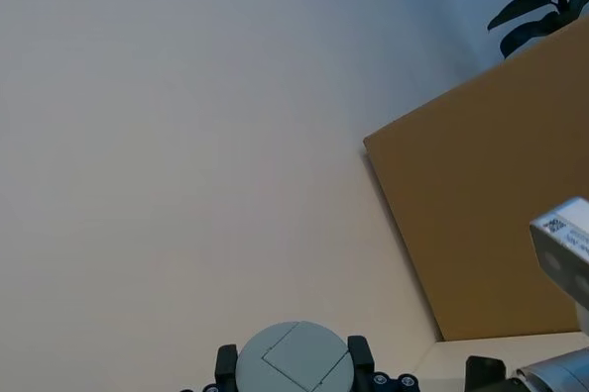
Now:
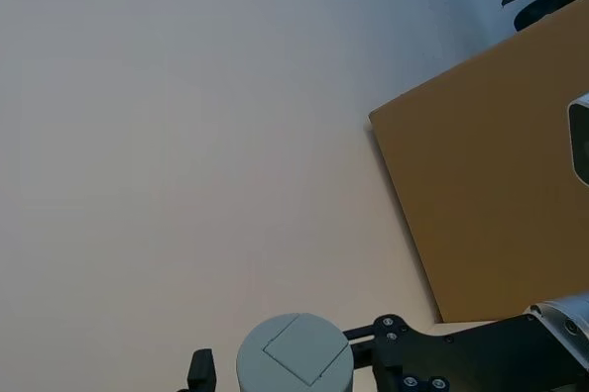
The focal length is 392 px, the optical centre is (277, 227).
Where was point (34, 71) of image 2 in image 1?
[45, 114]
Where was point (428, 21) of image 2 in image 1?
[418, 46]
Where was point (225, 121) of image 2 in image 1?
[226, 152]
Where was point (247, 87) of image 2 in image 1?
[246, 119]
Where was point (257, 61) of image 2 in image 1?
[255, 94]
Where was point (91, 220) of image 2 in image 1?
[100, 254]
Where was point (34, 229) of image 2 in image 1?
[45, 265]
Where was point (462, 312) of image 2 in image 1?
[462, 330]
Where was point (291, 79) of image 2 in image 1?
[287, 109]
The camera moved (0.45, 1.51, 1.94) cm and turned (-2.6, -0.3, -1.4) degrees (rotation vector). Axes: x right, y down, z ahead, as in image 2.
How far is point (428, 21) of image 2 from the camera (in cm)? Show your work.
Match in image 1: (418, 46)
Lens distortion: small
With the camera's turn undone = (418, 46) rotated by (2.6, 0.3, 1.4) degrees = (428, 27)
Parallax in y = 27 - 21 = 6 px, too small to triangulate
Estimated depth ~ 132.7 cm
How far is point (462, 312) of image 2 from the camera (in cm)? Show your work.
Match in image 1: (462, 330)
Lens distortion: small
With the camera's turn undone = (462, 330) rotated by (2.6, 0.3, 1.4) degrees = (460, 316)
Parallax in y = 316 - 312 = 4 px, too small to triangulate
Estimated depth ~ 86.5 cm
